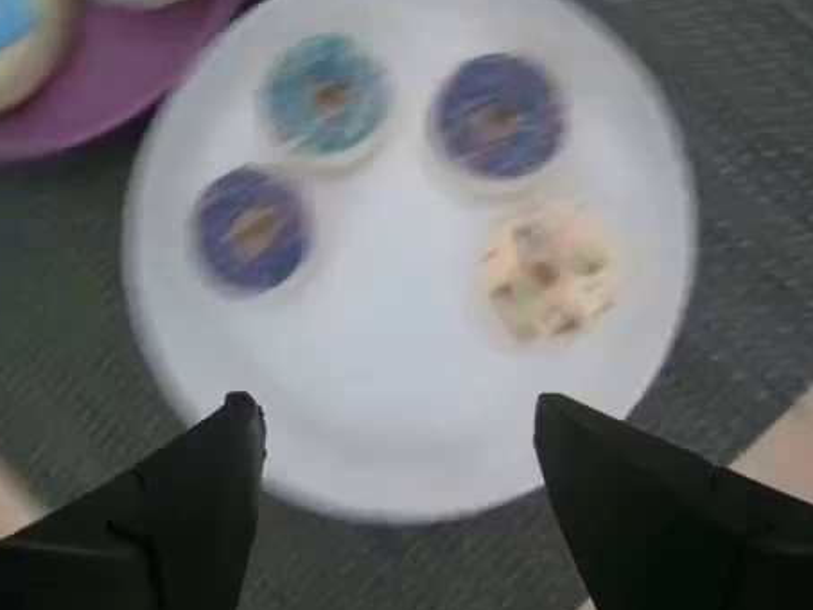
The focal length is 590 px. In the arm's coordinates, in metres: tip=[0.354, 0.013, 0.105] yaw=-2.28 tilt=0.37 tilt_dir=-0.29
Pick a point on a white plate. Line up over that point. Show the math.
White plate: pixel (381, 393)
Where the gripper would land: (422, 362)
Error right in the image ≈ -0.015 m
Error up in the image ≈ -0.012 m
Image right, in the arm's axes = (cos(yaw), sin(yaw)) = (cos(-2.28), sin(-2.28)) = (-0.651, -0.759)
Image up, in the arm's axes = (-sin(yaw), cos(yaw)) = (0.759, -0.651)
Move = error right * image right + error up * image up = -0.015 * (-0.651, -0.759) + (-0.012) * (0.759, -0.651) = (0.001, 0.019) m
Goal = tip + move = (0.354, 0.013) + (0.001, 0.019) = (0.355, 0.032) m
Length of the move = sqrt(0.001^2 + 0.019^2) = 0.019 m
Lined up to begin with (within 0.02 m)? 0.019 < 0.02, so yes
